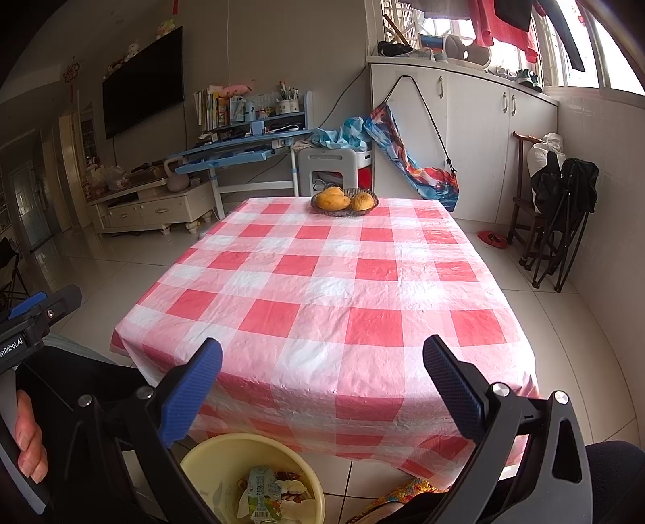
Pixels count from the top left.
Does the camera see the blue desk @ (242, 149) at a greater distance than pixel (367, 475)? yep
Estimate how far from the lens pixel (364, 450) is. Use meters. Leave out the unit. 0.267
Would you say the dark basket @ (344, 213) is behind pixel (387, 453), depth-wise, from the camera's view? yep
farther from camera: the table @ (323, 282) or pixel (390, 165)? pixel (390, 165)
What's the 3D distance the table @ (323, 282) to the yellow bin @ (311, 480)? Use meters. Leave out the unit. 0.271
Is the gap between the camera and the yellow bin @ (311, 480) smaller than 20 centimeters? nope
